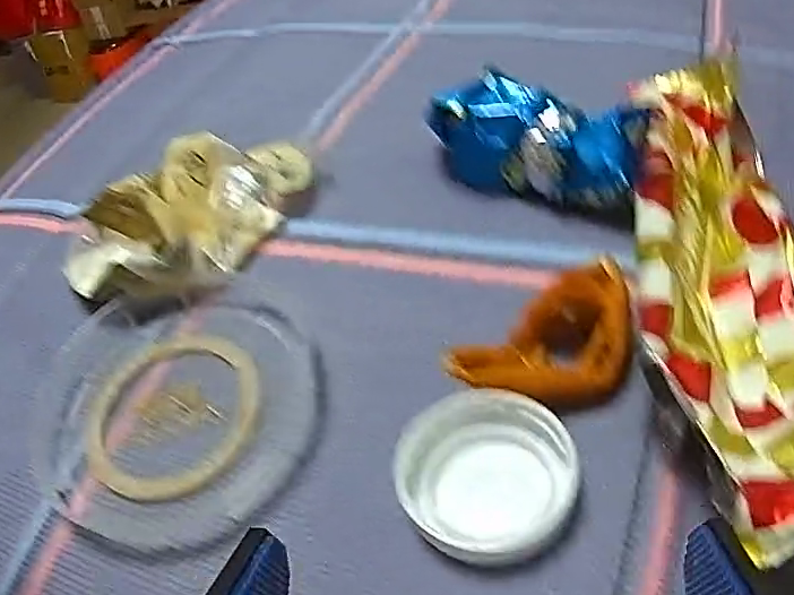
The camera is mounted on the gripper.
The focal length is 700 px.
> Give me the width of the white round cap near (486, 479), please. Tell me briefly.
Approximately 4.2cm.
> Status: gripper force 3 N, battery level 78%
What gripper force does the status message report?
3 N
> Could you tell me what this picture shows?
A gripper's view of a greyish-purple cloth with pink and blue stripes, scattered with crumpled shiny wrappers, a clear round lid, a white round cap and a curled orange item.
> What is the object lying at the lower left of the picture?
A clear round lid with a beige ring
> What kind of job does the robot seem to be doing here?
Possibly picking up or sorting litter
